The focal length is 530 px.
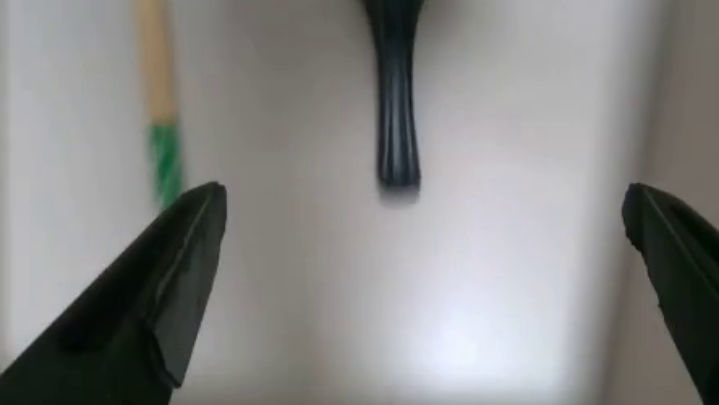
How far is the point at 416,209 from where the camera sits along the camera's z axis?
29.2 cm

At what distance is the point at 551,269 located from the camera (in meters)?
0.294

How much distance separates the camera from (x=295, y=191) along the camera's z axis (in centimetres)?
28.4

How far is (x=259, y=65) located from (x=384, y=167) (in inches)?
3.18

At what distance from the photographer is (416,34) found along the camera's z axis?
10.70 inches

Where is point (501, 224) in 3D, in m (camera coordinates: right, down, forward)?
(0.079, 0.012, 0.291)

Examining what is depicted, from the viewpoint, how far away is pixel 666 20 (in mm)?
258

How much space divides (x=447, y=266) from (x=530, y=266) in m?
0.047

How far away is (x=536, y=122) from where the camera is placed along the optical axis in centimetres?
27.6

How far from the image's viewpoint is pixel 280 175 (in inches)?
11.10

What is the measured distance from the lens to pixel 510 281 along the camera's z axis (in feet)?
0.972

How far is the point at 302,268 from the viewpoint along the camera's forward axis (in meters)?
0.293

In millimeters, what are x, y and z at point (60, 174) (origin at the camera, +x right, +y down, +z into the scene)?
(-149, -14, 271)

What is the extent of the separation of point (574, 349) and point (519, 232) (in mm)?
77

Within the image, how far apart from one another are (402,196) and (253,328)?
0.364 ft

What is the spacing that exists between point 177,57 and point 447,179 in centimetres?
15.3

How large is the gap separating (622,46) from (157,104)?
239 mm

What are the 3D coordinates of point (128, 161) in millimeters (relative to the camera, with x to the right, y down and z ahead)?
(-116, -21, 273)
